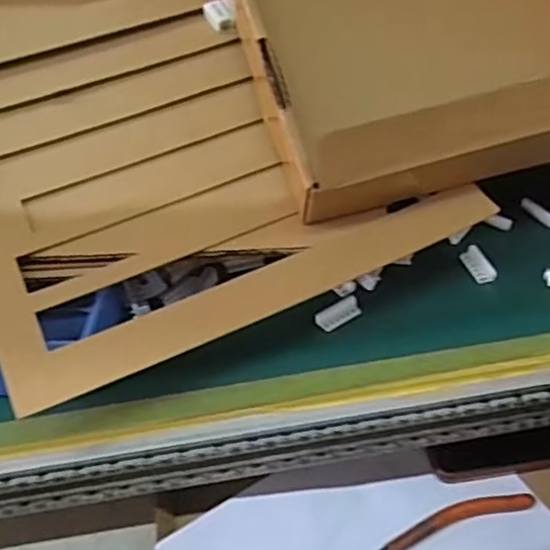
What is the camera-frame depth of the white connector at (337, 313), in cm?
39.7
